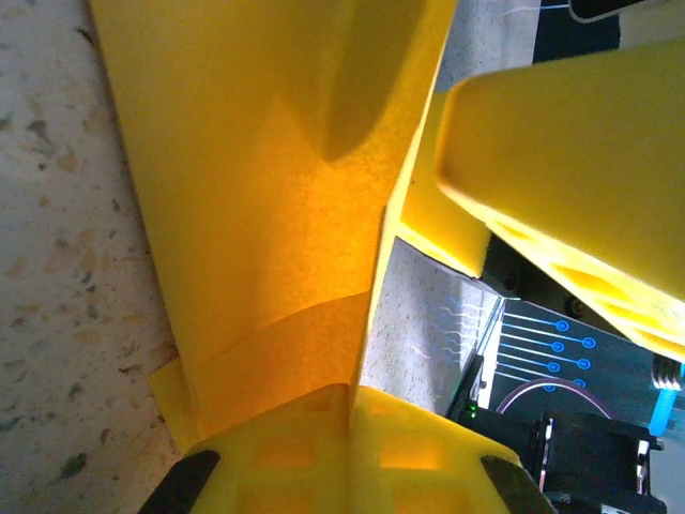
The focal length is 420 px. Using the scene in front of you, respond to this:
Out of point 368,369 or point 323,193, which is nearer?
point 323,193

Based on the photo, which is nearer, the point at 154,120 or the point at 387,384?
the point at 154,120

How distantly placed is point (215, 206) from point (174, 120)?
1.7cm

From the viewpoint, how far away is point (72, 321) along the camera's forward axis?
0.196ft

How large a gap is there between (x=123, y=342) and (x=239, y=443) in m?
0.03

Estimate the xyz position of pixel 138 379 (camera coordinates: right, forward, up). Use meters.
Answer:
(-0.035, 0.071, -0.021)

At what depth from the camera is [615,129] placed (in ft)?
0.15

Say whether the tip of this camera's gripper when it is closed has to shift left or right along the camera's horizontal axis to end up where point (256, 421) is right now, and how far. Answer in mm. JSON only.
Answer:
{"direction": "left", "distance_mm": 16}

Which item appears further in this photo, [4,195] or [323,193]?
[323,193]

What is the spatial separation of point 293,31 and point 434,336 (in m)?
0.22

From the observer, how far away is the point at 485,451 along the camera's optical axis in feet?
0.21

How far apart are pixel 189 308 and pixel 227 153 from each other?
0.03 m

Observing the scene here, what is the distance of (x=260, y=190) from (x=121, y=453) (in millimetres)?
54

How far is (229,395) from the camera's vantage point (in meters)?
0.09

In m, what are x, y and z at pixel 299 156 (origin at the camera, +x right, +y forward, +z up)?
(-0.009, 0.091, 0.022)

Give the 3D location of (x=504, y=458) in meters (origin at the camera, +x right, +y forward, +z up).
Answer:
(0.024, 0.062, -0.030)

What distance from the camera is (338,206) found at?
0.10 m

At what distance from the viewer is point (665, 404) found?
57.2 centimetres

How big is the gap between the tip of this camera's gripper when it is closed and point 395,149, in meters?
0.06

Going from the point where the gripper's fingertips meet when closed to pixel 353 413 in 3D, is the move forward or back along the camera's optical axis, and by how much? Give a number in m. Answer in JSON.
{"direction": "back", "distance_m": 0.018}

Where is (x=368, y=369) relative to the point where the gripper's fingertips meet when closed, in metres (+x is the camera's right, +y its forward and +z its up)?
(0.010, 0.079, -0.013)

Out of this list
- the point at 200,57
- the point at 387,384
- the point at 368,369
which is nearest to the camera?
the point at 200,57

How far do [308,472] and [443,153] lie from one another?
0.05 metres

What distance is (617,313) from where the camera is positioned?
71 millimetres

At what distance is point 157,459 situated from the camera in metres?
0.08

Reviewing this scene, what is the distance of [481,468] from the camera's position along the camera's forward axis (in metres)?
0.06

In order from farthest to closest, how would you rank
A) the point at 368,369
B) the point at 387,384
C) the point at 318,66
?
the point at 387,384, the point at 368,369, the point at 318,66
